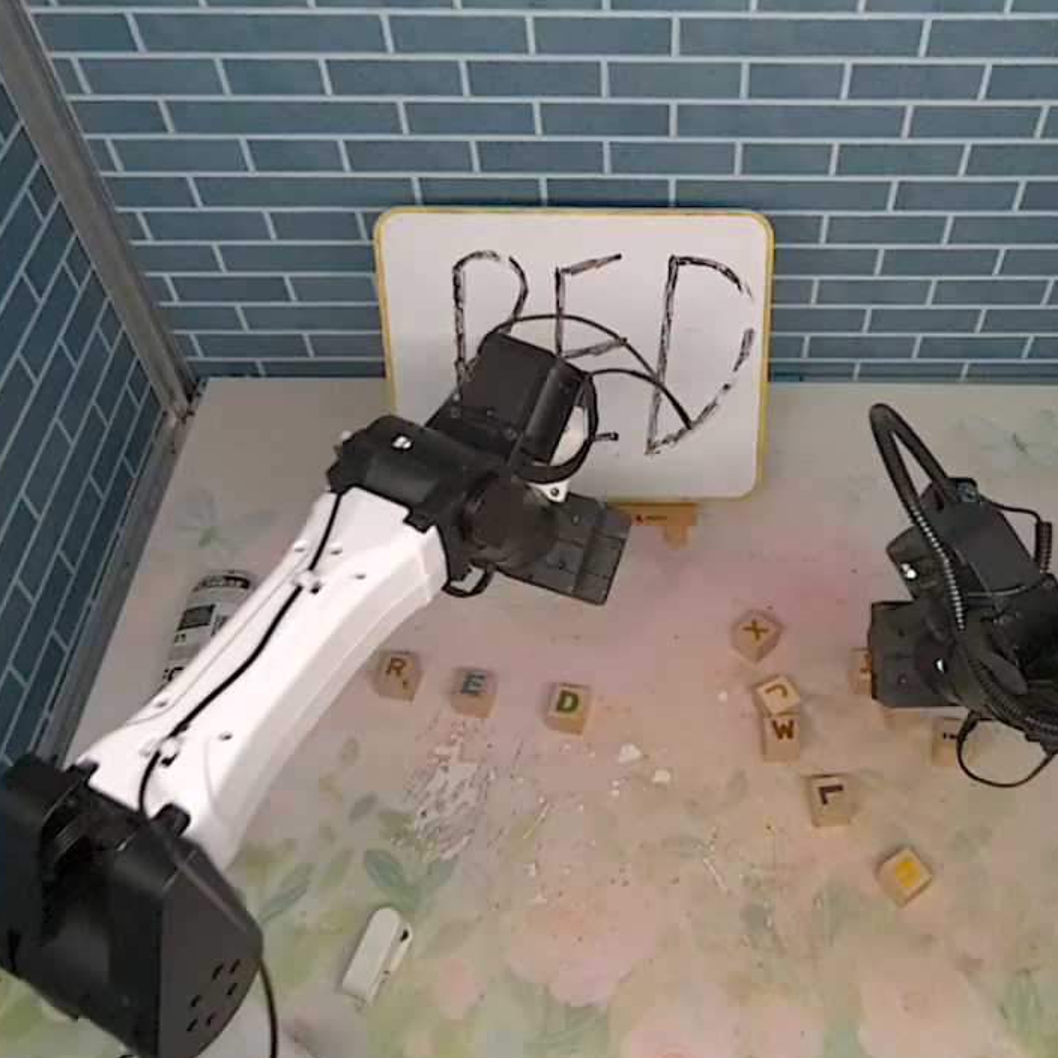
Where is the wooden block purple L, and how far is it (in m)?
(831, 798), 0.903 m
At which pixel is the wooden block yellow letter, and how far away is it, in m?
(905, 872), 0.859 m
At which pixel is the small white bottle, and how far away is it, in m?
(386, 935), 0.820 m
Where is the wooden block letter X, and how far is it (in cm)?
(753, 634), 99.9 cm
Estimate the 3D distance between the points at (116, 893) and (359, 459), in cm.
22.7
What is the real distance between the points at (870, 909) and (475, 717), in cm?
36.8
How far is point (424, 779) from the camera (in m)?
0.940
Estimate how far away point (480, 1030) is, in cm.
81.7
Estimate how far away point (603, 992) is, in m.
0.830
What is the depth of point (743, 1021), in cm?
81.8
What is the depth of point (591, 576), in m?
0.747
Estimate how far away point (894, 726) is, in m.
0.960
